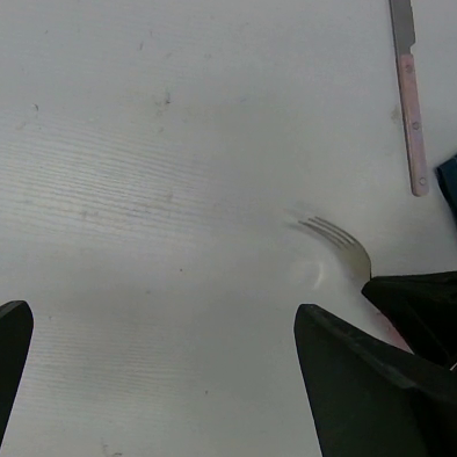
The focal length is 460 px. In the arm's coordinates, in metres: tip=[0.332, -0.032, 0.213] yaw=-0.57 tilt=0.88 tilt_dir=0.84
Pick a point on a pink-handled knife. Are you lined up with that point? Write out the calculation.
Pink-handled knife: at (407, 79)
Where the gripper would land if lowered vertically: (121, 278)
Gap right in the image ≈ 0.229 m
Gap up in the image ≈ 0.162 m
Image right, in the arm's axes = (cos(yaw), sin(yaw)) = (cos(-0.57), sin(-0.57)) = (0.842, -0.540)
Image up, in the arm's axes = (-sin(yaw), cos(yaw)) = (0.540, 0.842)
Move = gap right × image right + gap up × image up = 0.229 × (0.842, -0.540) + 0.162 × (0.540, 0.842) = (0.280, 0.013) m
Target = tip + move = (0.332, -0.032) + (0.280, 0.013) = (0.612, -0.019) m
Length of the move = √(0.280² + 0.013²) = 0.280 m
Lined up (within 0.02 m)? 0.280 ≥ 0.02, so no
